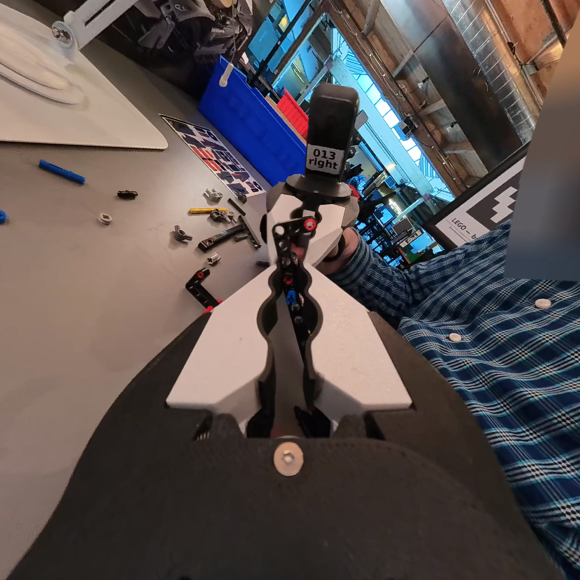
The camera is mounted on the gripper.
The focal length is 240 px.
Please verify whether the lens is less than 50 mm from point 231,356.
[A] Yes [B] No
B
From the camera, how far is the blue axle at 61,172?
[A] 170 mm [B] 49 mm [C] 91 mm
A
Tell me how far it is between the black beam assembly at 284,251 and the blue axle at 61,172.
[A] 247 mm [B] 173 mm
B
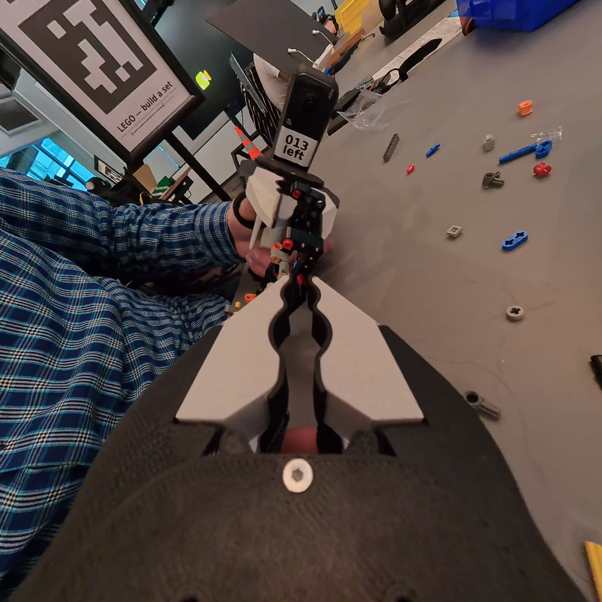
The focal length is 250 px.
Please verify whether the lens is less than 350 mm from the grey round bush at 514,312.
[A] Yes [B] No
A
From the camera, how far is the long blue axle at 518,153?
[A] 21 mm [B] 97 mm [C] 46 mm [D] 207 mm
D
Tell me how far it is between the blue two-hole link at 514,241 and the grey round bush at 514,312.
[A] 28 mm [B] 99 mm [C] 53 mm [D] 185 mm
C
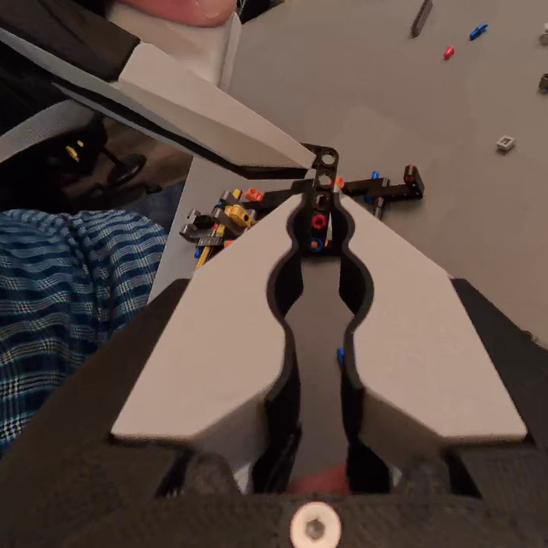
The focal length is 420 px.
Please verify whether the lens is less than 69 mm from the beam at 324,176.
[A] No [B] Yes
A
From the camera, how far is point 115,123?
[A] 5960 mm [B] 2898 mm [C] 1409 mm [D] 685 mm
B
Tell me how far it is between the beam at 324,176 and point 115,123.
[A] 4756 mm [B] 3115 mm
B
